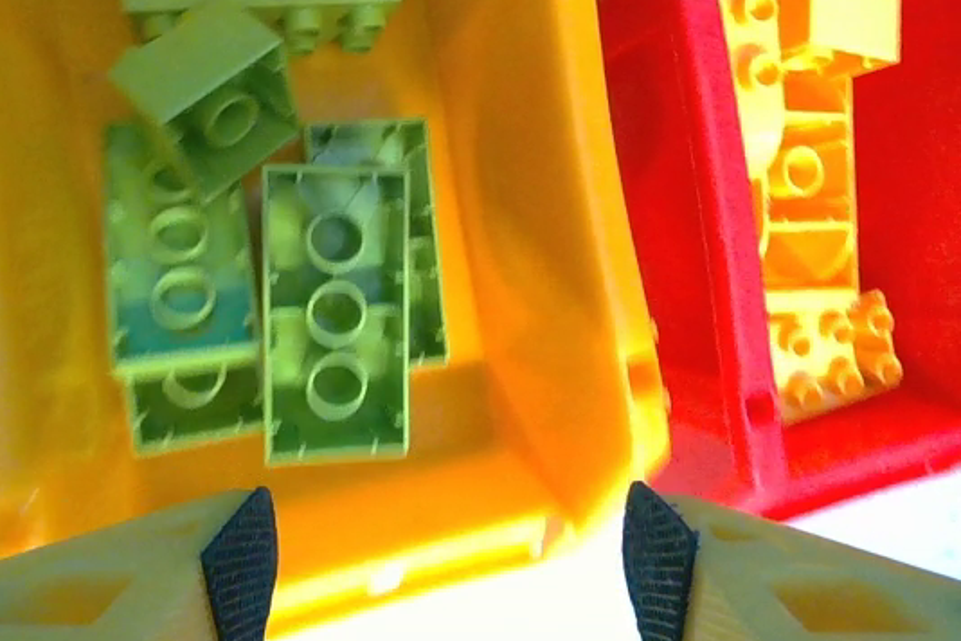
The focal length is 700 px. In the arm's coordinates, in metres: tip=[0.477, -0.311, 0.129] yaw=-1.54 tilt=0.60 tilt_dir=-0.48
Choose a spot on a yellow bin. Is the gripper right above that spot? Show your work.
Yellow bin: at (540, 420)
Going straight down, the gripper lands at: (358, 436)
Error right in the picture ≈ 0.046 m
Error up in the picture ≈ 0.001 m
Picture right, in the arm's axes = (cos(yaw), sin(yaw)) = (cos(-1.54), sin(-1.54)) = (0.031, -1.000)
Picture up, in the arm's axes = (-sin(yaw), cos(yaw)) = (1.000, 0.031)
Move = error right · picture right + error up · picture up = 0.046 · (0.031, -1.000) + 0.001 · (1.000, 0.031) = (0.002, -0.046) m
New position = tip + move = (0.477, -0.311) + (0.002, -0.046) = (0.479, -0.357) m
Length of the move = √(0.002² + (-0.046)²) = 0.046 m
Lined up (within 0.02 m)? 0.046 ≥ 0.02, so no
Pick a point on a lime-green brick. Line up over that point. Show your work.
Lime-green brick: at (209, 87)
Going straight down, the gripper lands at: (358, 436)
Error right in the picture ≈ -0.034 m
Error up in the picture ≈ 0.073 m
Picture right, in the arm's axes = (cos(yaw), sin(yaw)) = (cos(-1.54), sin(-1.54)) = (0.031, -1.000)
Picture up, in the arm's axes = (-sin(yaw), cos(yaw)) = (1.000, 0.031)
Move = error right · picture right + error up · picture up = -0.034 · (0.031, -1.000) + 0.073 · (1.000, 0.031) = (0.072, 0.036) m
New position = tip + move = (0.477, -0.311) + (0.072, 0.036) = (0.549, -0.275) m
Length of the move = √(0.072² + 0.036²) = 0.080 m
Lined up to begin with (within 0.02 m)? 0.080 ≥ 0.02, so no
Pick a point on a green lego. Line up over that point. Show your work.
Green lego: at (332, 218)
Going straight down, the gripper lands at: (358, 436)
Error right in the picture ≈ -0.006 m
Error up in the picture ≈ 0.049 m
Picture right, in the arm's axes = (cos(yaw), sin(yaw)) = (cos(-1.54), sin(-1.54)) = (0.031, -1.000)
Picture up, in the arm's axes = (-sin(yaw), cos(yaw)) = (1.000, 0.031)
Move = error right · picture right + error up · picture up = -0.006 · (0.031, -1.000) + 0.049 · (1.000, 0.031) = (0.049, 0.008) m
New position = tip + move = (0.477, -0.311) + (0.049, 0.008) = (0.526, -0.303) m
Length of the move = √(0.049² + 0.008²) = 0.050 m
Lined up to begin with (within 0.02 m)? 0.050 ≥ 0.02, so no
